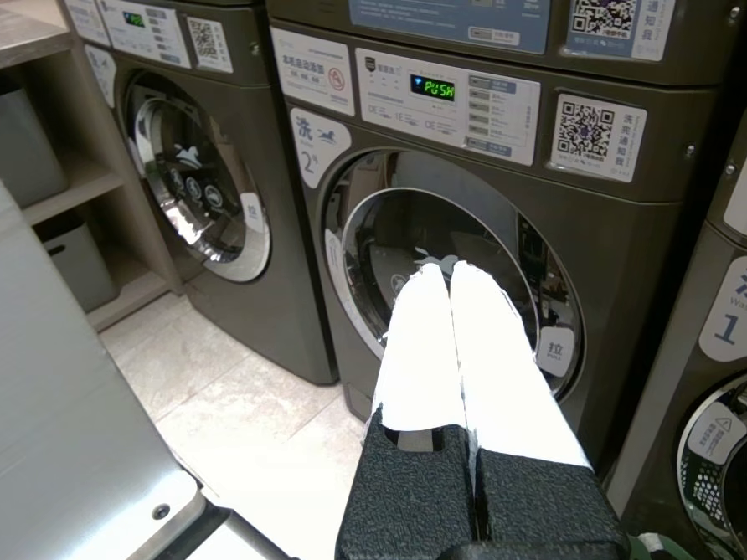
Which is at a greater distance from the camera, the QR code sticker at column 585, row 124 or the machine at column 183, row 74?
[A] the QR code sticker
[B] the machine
B

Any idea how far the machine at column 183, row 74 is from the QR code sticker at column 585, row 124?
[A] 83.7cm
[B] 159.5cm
A

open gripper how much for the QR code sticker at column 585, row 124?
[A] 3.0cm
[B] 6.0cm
B

